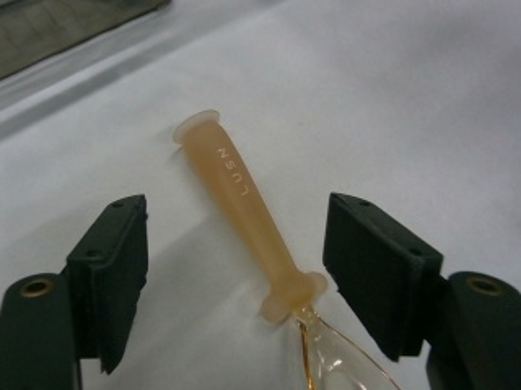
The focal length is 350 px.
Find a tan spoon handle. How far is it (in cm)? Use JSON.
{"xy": [201, 135], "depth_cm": 13.4}
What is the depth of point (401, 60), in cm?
18.7
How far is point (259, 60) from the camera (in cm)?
17.3
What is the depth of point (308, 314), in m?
0.12
